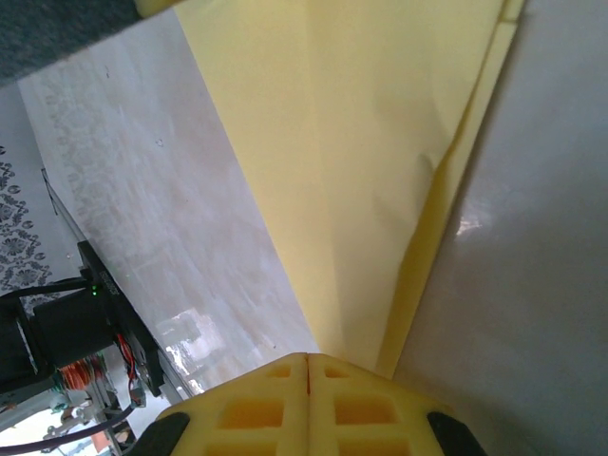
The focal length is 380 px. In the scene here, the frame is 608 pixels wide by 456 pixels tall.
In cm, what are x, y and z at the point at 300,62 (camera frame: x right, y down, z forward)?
(-0.1, -3.5, 7.8)

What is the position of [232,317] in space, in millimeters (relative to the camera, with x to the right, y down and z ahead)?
(-29, 35, 153)

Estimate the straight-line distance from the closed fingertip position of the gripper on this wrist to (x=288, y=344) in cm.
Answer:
3.0

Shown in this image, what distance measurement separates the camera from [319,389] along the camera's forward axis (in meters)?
0.07

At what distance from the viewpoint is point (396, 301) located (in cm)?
7.7

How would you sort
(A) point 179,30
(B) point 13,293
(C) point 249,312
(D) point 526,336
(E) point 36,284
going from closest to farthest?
(D) point 526,336
(A) point 179,30
(C) point 249,312
(B) point 13,293
(E) point 36,284

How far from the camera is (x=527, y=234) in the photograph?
54 millimetres

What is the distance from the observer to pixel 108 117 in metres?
0.20

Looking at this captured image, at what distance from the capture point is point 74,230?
48.1cm

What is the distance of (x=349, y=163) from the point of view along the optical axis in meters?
0.08

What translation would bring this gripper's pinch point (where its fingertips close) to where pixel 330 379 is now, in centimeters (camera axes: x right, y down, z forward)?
(0.5, -0.5, -1.7)

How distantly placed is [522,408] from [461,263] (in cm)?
2.7

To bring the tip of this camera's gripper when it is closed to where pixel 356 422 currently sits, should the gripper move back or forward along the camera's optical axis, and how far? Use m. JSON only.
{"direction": "back", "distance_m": 0.021}

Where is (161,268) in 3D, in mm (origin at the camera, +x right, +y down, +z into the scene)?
(-80, 20, 211)

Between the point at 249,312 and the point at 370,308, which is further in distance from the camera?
the point at 249,312

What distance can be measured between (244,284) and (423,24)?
10.1cm

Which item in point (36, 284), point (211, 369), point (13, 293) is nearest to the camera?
point (211, 369)

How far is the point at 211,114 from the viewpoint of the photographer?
0.373ft

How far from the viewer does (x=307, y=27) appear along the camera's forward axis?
0.07m

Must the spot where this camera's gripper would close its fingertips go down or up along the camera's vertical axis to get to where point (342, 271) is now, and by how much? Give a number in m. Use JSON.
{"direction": "up", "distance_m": 0.026}

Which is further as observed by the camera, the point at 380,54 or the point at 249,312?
the point at 249,312

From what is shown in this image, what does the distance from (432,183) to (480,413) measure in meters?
0.04

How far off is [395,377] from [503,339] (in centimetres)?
3.1

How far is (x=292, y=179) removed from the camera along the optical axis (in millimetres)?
92

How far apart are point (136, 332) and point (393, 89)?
0.32 metres

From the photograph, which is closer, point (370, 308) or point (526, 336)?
point (526, 336)
